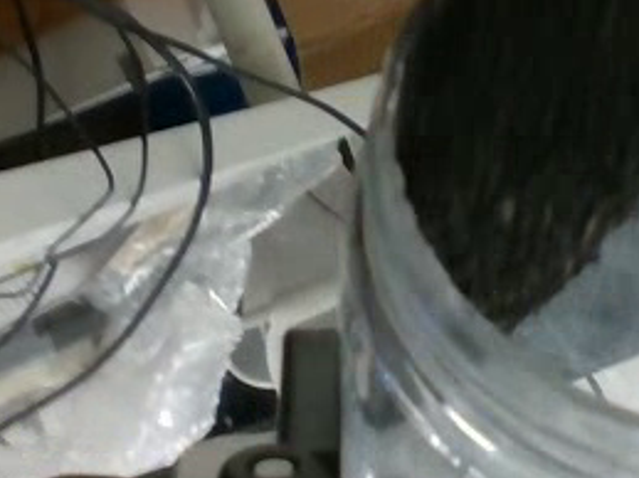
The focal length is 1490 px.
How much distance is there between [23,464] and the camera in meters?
1.912

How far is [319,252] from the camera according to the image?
7.811 ft

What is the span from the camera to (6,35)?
4.013ft

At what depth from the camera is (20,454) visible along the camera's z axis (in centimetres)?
190.9

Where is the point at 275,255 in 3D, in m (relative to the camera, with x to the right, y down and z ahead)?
(-0.070, 0.025, 2.332)

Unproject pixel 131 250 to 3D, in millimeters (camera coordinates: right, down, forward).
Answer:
(-193, 11, 1534)

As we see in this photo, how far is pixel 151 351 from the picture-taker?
1826mm

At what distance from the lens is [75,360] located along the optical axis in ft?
5.890

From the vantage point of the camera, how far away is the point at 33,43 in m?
1.211

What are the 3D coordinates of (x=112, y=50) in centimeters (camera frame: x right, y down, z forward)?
(-16.7, -15.2, 119.9)

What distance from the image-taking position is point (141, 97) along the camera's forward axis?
3.873ft

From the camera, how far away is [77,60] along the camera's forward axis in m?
1.210
